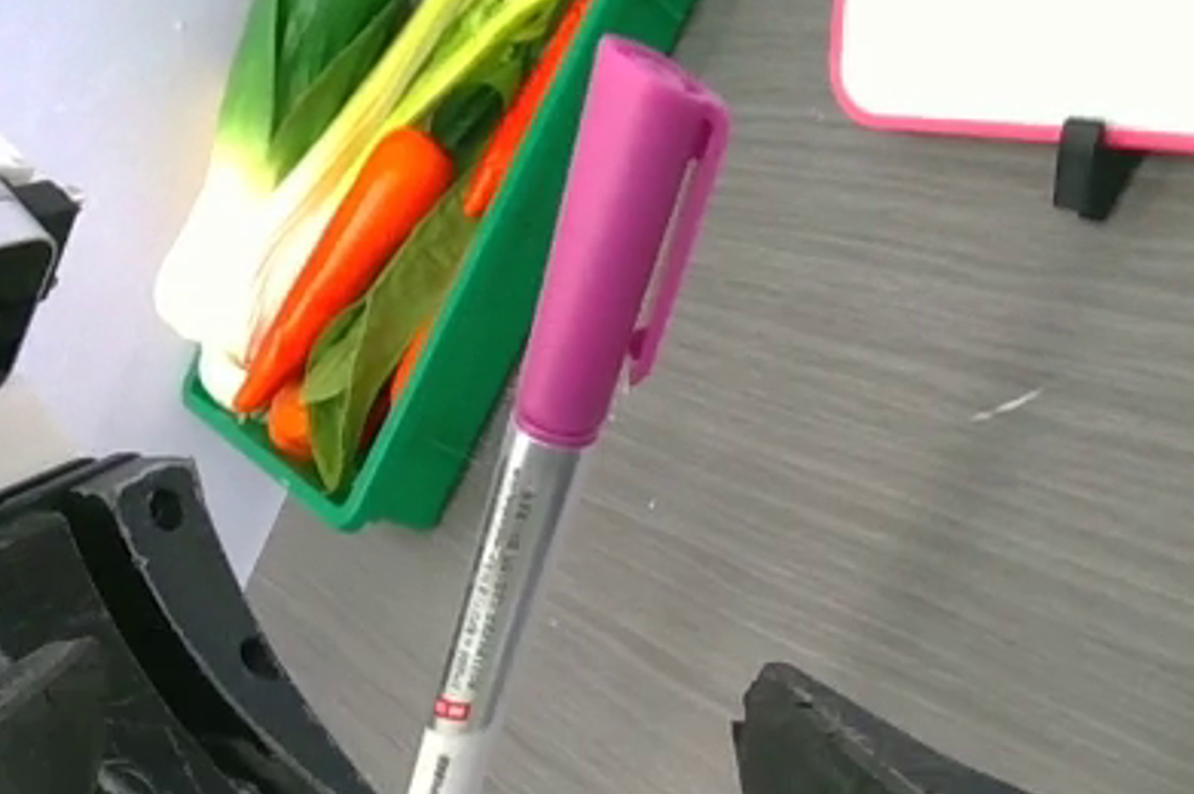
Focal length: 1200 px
Question: What would you say the width of the magenta cap @ x=655, y=129 is in centimeters? Digits only.
Answer: 1.4

Question: how long is the magenta cap @ x=655, y=129
In centimeters, please. Digits only.
Answer: 4.3

